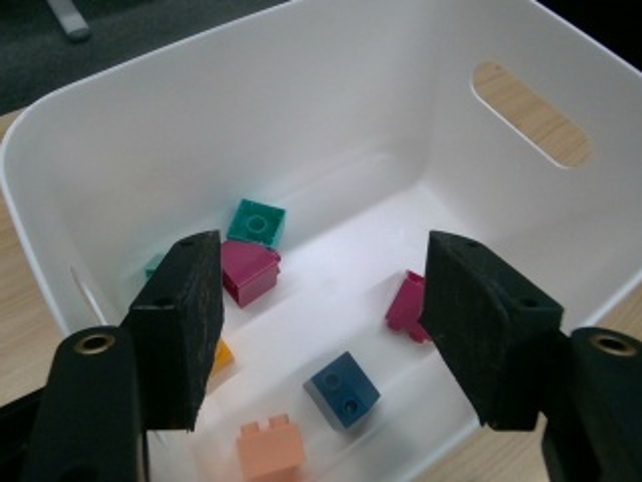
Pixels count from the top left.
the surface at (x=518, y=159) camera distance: 10.9in
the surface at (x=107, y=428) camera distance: 2.0in
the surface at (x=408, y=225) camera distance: 12.9in
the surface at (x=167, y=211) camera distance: 10.2in
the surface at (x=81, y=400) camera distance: 2.1in
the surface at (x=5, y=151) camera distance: 5.6in
